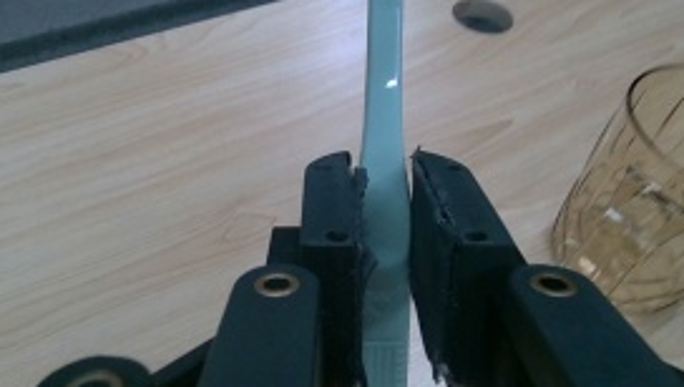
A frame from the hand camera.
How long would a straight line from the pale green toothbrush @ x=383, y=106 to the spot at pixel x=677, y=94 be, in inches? 8.6 inches
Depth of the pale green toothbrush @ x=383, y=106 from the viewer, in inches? 3.8 inches
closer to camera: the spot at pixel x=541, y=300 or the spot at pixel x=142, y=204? the spot at pixel x=541, y=300
